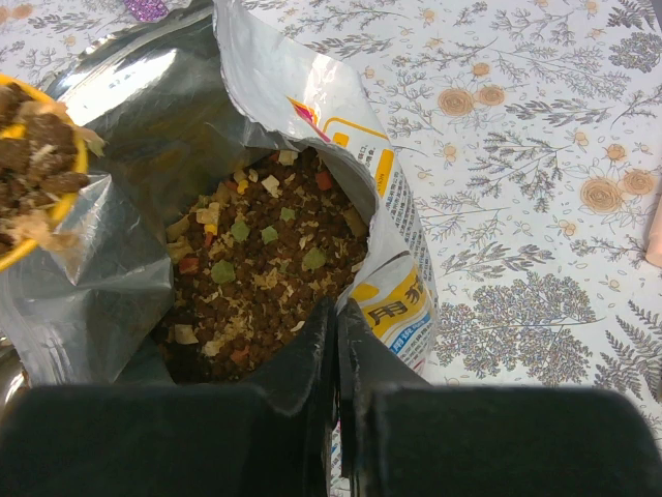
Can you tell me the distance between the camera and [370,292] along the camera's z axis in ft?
0.509

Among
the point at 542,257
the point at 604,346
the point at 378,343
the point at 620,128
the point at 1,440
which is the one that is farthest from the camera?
the point at 620,128

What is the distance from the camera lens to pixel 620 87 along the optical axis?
0.488 meters

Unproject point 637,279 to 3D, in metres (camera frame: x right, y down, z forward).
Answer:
(0.286, 0.028, 0.408)

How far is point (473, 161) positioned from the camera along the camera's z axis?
473 mm

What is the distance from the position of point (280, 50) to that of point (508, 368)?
32.5 centimetres

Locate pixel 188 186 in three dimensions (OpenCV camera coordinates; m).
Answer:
(-0.089, -0.038, 0.281)

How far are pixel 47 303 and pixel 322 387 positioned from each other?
15.8 centimetres

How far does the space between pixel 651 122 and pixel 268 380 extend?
0.546 meters

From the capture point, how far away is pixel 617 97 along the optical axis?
483 millimetres

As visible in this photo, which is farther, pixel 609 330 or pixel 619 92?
pixel 619 92

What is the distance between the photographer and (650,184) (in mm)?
441

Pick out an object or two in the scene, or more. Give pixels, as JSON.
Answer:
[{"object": "bag", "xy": [352, 114]}]

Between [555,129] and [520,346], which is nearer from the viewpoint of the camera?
[520,346]

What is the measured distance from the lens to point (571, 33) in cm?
52.4

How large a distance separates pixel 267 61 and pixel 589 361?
1.202 feet

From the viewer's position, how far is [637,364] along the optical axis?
1.249ft

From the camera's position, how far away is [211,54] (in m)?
0.200
